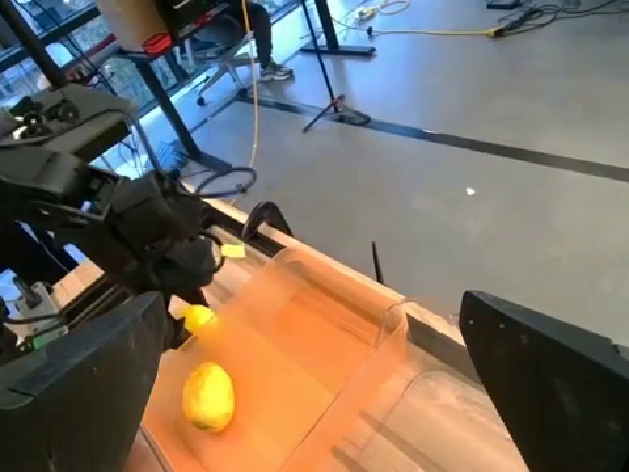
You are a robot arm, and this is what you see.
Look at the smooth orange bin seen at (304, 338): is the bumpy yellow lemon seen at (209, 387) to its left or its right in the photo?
Left
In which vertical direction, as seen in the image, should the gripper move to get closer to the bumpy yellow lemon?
Down
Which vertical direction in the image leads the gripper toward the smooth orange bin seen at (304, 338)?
Down
